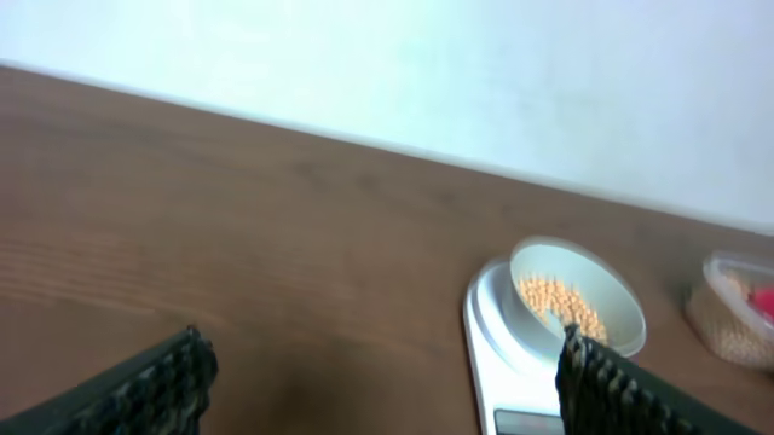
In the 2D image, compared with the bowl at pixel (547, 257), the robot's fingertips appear lower.
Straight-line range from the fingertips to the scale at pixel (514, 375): 0.27 m.
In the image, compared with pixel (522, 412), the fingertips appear higher.
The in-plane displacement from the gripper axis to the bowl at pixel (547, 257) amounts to 0.15 m right and 0.13 m down.
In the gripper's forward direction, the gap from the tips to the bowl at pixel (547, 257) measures 0.25 m.
